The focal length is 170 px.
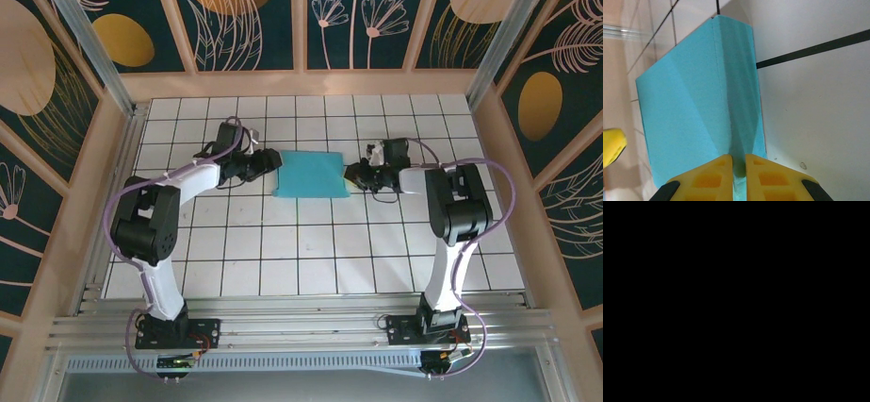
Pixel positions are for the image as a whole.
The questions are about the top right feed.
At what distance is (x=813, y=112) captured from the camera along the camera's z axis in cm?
8.1

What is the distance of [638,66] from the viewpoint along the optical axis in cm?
42.0

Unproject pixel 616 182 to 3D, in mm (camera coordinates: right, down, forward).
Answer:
(-483, 323, 656)

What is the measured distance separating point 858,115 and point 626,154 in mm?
822

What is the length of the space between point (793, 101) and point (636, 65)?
477 millimetres

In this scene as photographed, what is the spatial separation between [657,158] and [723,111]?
0.493 ft

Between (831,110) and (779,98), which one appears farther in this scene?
(779,98)

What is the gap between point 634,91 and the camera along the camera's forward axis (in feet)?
1.667

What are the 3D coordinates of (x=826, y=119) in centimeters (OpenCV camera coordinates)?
(4.2, 0.8, 7.6)

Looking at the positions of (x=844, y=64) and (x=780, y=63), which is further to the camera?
(x=780, y=63)

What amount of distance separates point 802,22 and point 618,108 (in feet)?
2.541

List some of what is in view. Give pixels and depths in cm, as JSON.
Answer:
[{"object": "cyan card", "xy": [695, 105], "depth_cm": 11.3}]

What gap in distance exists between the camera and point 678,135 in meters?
0.142

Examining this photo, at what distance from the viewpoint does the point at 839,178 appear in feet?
0.243

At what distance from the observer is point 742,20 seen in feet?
0.367

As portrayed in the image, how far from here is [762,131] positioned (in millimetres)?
107

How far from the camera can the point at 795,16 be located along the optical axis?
0.270 feet

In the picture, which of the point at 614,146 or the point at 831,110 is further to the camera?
the point at 614,146
